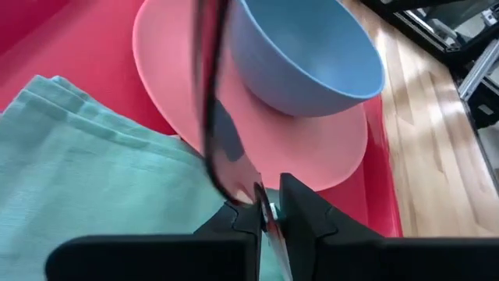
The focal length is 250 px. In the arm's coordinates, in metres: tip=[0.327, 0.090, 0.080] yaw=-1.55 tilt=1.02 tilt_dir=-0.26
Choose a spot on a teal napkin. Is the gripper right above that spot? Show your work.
Teal napkin: pixel (101, 176)
Going straight down, the gripper lands at: (221, 230)
Offset right in the picture ≈ -0.076 m
Offset up in the picture ≈ 0.020 m
Picture right, in the arm's axes = (cos(yaw), sin(yaw)) = (cos(-1.55), sin(-1.55)) = (0.021, -1.000)
Picture up, in the arm's axes = (-sin(yaw), cos(yaw)) = (1.000, 0.021)
Move = offset right × picture right + offset up × picture up = -0.076 × (0.021, -1.000) + 0.020 × (1.000, 0.021) = (0.018, 0.076) m
New position = tip + move = (0.327, 0.090) + (0.018, 0.076) = (0.345, 0.166) m
Length of the move = √(0.018² + 0.076²) = 0.078 m
Lined up (within 0.02 m)? 0.078 ≥ 0.02, so no
